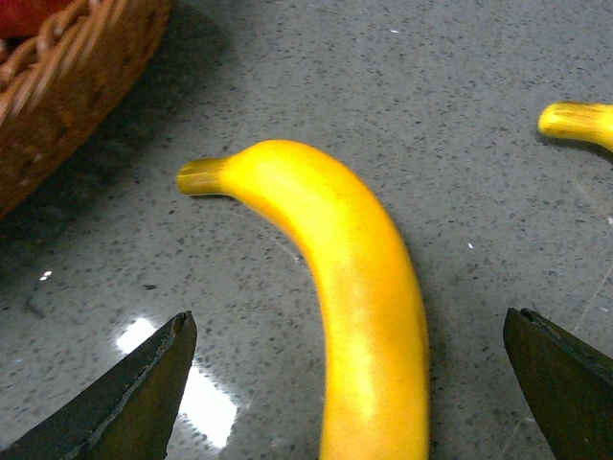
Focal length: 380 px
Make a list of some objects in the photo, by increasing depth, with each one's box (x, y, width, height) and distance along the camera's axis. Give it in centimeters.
- yellow banana: [177, 140, 252, 320]; 12.5 cm
- brown wicker basket: [0, 0, 171, 219]; 13.4 cm
- yellow banana: [538, 102, 75, 49]; 16.8 cm

